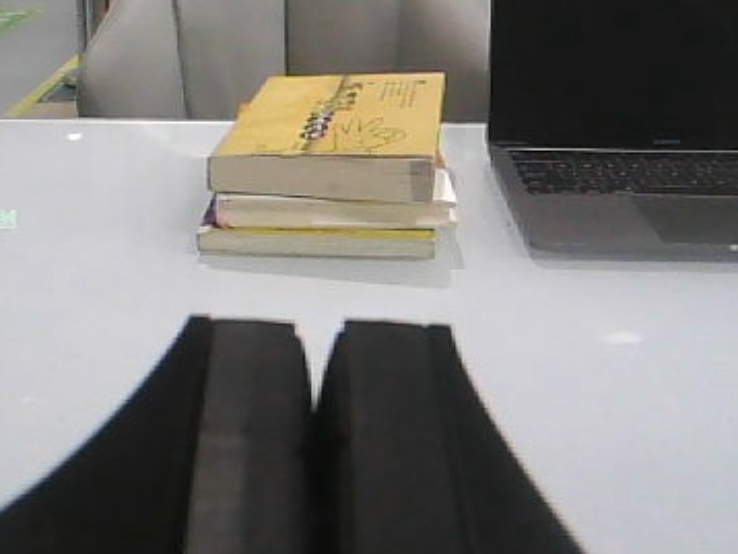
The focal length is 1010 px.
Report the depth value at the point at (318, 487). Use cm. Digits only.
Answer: 9.0
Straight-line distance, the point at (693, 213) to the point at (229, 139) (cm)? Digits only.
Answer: 32.1
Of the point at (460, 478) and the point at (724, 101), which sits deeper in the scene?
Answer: point at (724, 101)
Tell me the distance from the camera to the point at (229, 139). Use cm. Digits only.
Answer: 66.2
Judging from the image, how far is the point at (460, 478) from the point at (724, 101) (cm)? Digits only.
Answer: 80.7
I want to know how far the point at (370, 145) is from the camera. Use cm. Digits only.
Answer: 64.4
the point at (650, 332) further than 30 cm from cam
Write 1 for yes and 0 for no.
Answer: 1
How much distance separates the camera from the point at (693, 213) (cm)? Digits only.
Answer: 70.6
